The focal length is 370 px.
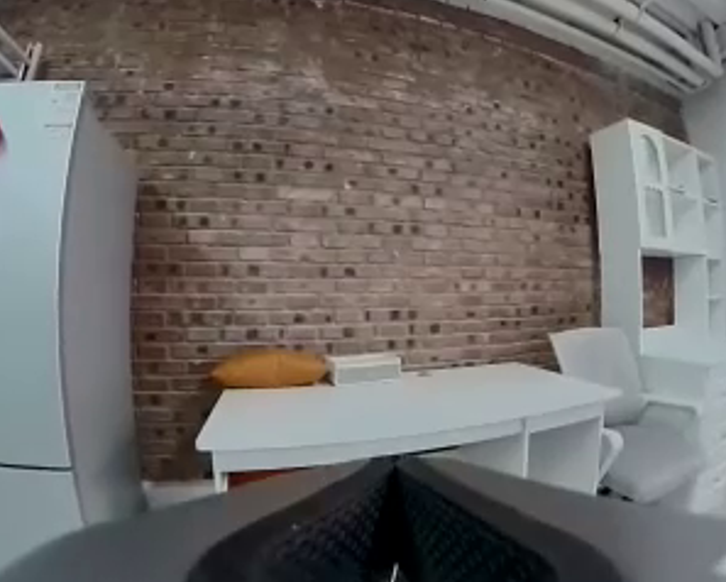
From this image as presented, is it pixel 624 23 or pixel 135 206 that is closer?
pixel 135 206

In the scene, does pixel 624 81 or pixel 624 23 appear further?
pixel 624 81

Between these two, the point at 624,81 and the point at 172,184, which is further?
the point at 624,81

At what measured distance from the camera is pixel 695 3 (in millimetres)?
1539

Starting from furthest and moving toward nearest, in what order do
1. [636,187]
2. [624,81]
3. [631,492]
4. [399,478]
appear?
[624,81] → [636,187] → [631,492] → [399,478]

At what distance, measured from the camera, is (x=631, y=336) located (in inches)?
61.13

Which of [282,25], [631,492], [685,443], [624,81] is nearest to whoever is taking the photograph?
[631,492]

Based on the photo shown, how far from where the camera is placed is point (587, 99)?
1894 mm

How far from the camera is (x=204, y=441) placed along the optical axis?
2.476ft

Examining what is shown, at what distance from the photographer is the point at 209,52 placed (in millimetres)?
1316

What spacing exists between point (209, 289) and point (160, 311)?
0.195 m

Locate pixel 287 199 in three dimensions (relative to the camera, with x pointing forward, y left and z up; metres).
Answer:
(1.397, 0.295, 0.353)

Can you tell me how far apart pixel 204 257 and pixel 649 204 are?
2.093m

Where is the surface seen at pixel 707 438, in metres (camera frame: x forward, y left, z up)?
(1.142, -1.464, -0.654)

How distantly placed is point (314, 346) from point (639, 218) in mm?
1648

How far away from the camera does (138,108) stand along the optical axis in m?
1.245

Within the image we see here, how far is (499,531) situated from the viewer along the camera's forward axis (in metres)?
0.065

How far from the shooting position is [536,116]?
1.756m

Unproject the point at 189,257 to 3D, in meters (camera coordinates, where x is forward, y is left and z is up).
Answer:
(1.299, 0.636, 0.119)

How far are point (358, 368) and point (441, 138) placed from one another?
108.6cm

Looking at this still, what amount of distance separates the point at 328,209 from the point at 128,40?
1.118 m

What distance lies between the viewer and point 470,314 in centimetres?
160.3

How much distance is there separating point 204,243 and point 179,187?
23.3 centimetres
